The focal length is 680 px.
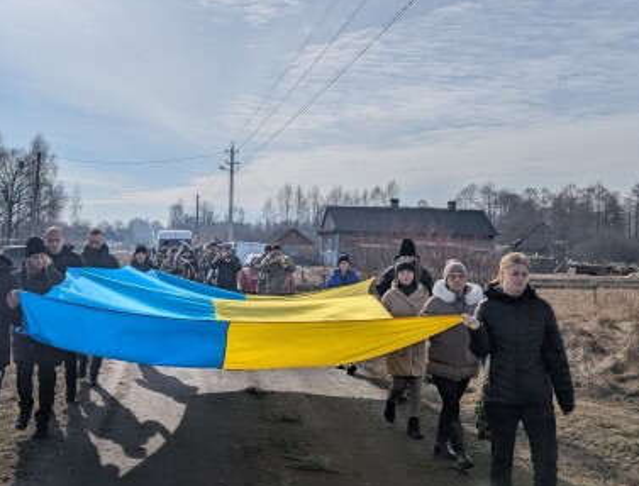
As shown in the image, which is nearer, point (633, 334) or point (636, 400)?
point (636, 400)

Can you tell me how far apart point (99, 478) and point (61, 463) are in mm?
575

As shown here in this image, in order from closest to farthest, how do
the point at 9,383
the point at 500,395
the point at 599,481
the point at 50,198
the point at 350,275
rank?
the point at 500,395 → the point at 599,481 → the point at 9,383 → the point at 350,275 → the point at 50,198

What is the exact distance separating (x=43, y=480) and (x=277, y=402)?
145 inches

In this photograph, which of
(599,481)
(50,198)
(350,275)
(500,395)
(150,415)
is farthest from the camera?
(50,198)

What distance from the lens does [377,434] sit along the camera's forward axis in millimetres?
7608

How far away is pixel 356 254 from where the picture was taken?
105 feet

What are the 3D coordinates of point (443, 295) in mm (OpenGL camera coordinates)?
(1174, -506, -6714)

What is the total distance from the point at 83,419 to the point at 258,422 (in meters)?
2.03

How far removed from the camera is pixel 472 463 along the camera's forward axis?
21.3 ft

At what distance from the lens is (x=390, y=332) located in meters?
6.52

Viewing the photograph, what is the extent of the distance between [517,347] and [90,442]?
14.1 ft

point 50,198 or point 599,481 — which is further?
point 50,198

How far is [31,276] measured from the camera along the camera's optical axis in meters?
7.10

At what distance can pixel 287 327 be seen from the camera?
624 centimetres

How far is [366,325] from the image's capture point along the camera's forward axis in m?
6.40

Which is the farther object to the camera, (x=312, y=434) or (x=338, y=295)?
(x=338, y=295)

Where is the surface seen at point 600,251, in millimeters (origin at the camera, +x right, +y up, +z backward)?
(30746, -906, -78575)

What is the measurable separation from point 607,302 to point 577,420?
43.3 feet

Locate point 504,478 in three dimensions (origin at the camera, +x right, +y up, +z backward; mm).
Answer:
(1330, -1718, -5167)

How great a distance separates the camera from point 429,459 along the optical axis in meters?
6.79

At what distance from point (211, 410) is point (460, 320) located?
3.44 metres

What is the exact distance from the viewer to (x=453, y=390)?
6.68 m
